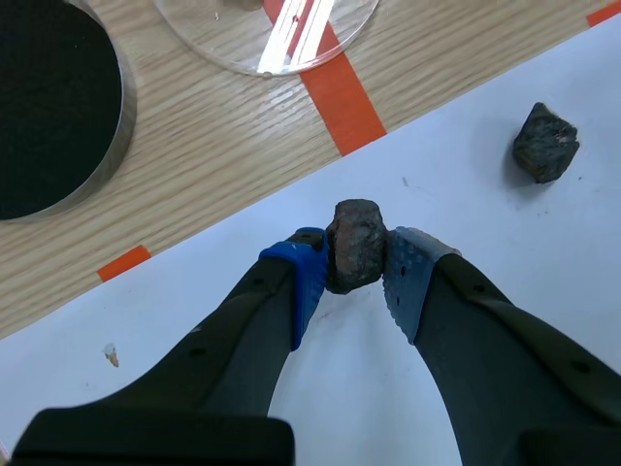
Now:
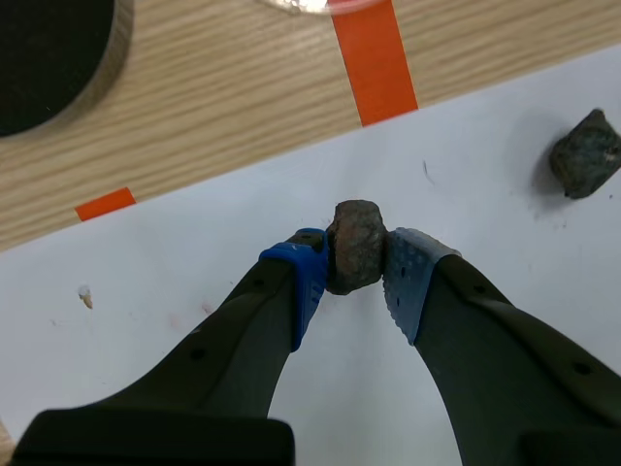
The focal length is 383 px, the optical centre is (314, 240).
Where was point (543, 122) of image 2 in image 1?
[498, 126]
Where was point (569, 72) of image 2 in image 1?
[507, 82]
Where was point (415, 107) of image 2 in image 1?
[384, 132]
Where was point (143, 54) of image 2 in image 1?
[146, 130]
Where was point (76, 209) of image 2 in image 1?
[98, 272]
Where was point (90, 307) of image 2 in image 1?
[116, 365]
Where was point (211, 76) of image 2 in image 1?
[205, 137]
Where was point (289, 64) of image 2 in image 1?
[270, 117]
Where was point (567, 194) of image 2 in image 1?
[537, 181]
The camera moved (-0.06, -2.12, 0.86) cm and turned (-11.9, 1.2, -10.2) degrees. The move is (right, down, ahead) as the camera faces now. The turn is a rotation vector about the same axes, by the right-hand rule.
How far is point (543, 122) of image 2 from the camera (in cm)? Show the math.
Same point in image 1: (498, 126)
Lens distortion: small
Without the rotation = (498, 126) rotated by (11.9, -1.2, 10.2) degrees = (528, 72)
Shift in y = 72 − 122 = -50 px
Pixels from centre = 72 − 240 = -168 px
Depth = (focal length × move down − pixels from centre × move ahead) / shift = (383 × (-2.12) − (-168) × 0.86) / (-50) = (-811.96 − (-144.48)) / (-50) = -667.48 / (-50) = 13.3 cm
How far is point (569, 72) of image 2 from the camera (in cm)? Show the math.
Same point in image 1: (507, 82)
Lens distortion: small
Without the rotation = (507, 82) rotated by (11.9, -1.2, 10.2) degrees = (552, 24)
Shift in y = 24 − 72 = -48 px
Pixels from centre = 24 − 240 = -216 px
Depth = (focal length × move down − pixels from centre × move ahead) / shift = (383 × (-2.12) − (-216) × 0.86) / (-48) = (-811.96 − (-185.76)) / (-48) = -626.2 / (-48) = 13.0 cm
